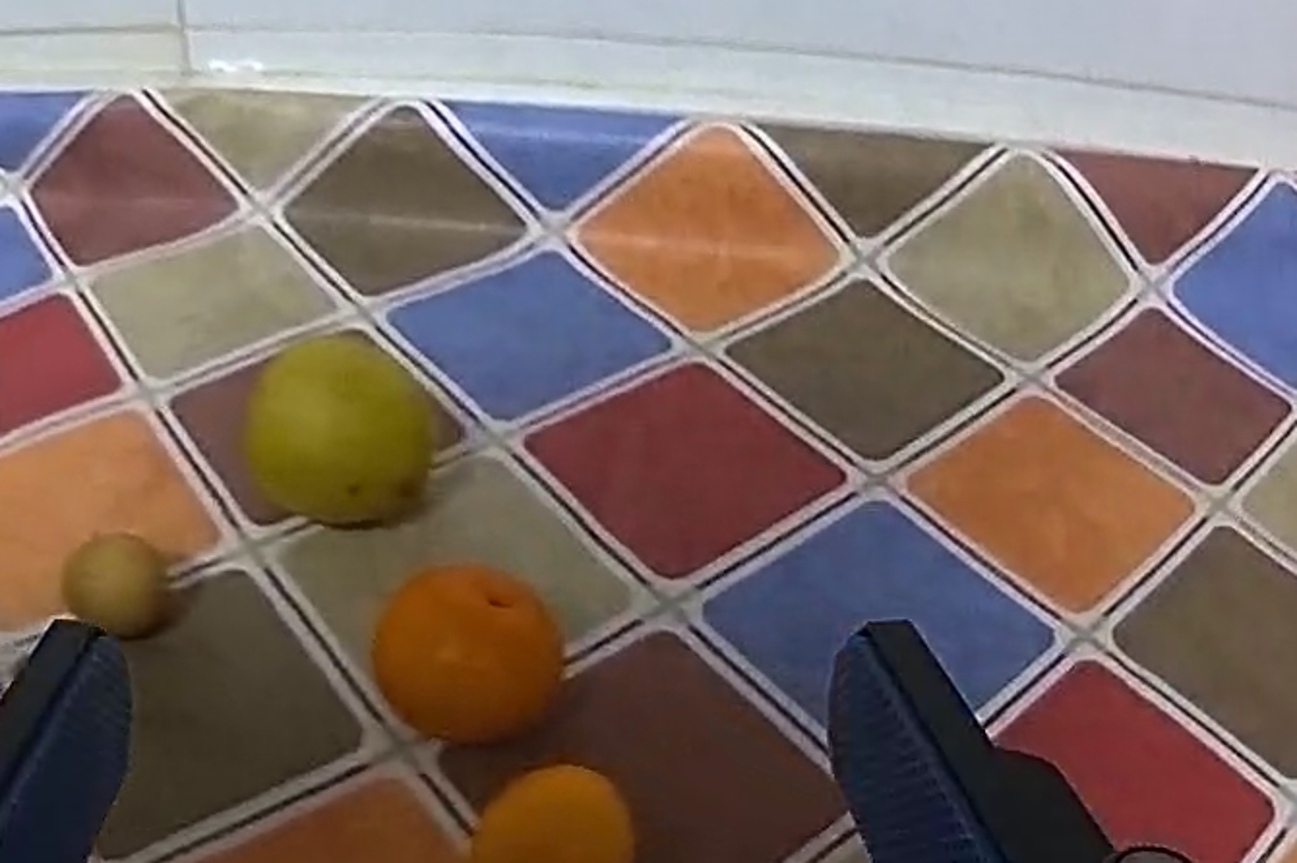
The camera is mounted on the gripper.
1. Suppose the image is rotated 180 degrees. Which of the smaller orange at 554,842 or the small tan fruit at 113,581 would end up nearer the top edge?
The smaller orange.
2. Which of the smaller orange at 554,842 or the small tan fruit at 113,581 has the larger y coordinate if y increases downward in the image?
The smaller orange.
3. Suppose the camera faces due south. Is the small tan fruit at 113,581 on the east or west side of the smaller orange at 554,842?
East.
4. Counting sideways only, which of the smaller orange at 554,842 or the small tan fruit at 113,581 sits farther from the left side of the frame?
The smaller orange.
